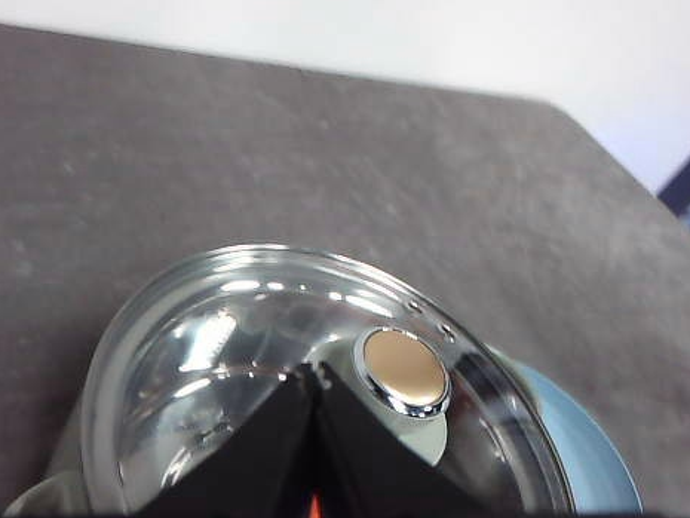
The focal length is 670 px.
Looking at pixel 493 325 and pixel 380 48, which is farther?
pixel 380 48

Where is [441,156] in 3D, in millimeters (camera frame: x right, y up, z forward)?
(127, 136, 897)

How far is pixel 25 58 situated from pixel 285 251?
0.437m

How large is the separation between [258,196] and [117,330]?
1.214 feet

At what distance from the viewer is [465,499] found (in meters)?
0.082

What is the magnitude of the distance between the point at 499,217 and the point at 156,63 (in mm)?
449

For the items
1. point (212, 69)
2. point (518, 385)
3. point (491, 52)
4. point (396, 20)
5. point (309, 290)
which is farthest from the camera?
point (491, 52)

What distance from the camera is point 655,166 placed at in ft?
5.122

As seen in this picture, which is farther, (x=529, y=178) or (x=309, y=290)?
(x=529, y=178)

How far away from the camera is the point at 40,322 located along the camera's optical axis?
17.69 inches

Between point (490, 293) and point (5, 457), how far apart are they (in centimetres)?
48.9

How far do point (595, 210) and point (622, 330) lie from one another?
0.854ft

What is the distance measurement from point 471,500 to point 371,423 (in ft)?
0.077

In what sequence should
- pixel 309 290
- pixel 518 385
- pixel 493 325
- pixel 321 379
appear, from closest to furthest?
pixel 321 379 < pixel 309 290 < pixel 518 385 < pixel 493 325

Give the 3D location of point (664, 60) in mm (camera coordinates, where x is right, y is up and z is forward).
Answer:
(598, 375, 1299)

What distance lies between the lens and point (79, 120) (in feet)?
2.041

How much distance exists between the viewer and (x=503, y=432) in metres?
0.380

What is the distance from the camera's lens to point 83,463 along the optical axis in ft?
0.841

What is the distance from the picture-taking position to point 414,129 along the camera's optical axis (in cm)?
92.7

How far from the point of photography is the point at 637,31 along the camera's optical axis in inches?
47.20

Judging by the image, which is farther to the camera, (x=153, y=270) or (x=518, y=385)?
(x=153, y=270)

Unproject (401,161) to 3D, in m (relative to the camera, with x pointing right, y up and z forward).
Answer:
(0.070, 0.122, 0.842)

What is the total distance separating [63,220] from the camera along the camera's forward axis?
0.525 meters
